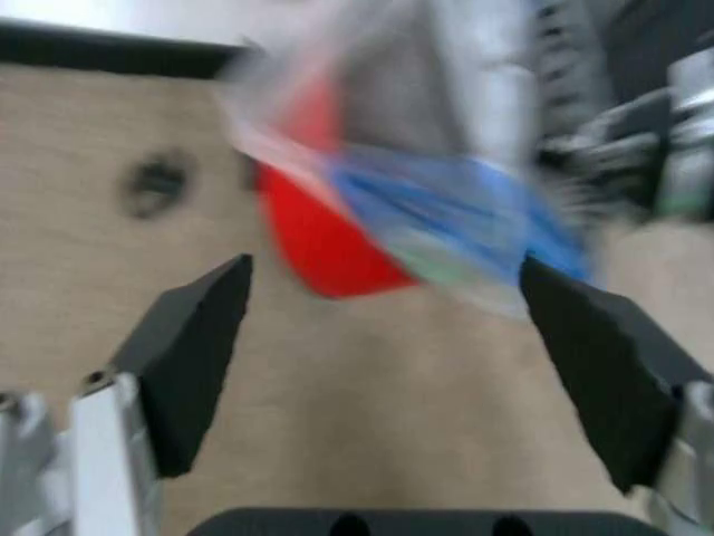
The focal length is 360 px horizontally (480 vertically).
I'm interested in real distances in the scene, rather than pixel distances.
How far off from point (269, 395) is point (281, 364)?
0.035 meters

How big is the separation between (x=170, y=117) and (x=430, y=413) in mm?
514

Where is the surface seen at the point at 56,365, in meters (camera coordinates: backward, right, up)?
(-0.388, -0.321, -0.078)

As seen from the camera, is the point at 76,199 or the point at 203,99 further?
the point at 203,99

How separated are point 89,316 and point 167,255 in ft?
0.332

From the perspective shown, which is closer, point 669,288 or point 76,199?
point 76,199

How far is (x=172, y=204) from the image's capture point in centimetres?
49.8

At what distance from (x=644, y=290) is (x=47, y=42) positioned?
3.860 ft

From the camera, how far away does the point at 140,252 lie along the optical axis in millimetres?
461

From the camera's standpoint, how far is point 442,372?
0.594 meters

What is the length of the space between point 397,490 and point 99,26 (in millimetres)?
599

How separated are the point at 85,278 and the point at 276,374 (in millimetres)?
242

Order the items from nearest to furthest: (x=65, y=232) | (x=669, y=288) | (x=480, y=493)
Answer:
(x=65, y=232)
(x=480, y=493)
(x=669, y=288)

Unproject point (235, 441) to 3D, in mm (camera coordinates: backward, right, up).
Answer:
(-440, -144, -157)

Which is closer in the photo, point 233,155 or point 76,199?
point 76,199

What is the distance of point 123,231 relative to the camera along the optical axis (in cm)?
46.0

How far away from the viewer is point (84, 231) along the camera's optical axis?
0.440m

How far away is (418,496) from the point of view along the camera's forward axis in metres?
0.510

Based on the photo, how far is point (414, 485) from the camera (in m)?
0.514

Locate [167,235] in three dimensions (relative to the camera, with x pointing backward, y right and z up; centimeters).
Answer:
(-48.4, -24.9, 3.5)

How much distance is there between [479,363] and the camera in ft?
2.059

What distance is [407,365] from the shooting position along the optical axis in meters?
0.574

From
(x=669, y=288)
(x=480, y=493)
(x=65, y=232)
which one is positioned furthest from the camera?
(x=669, y=288)
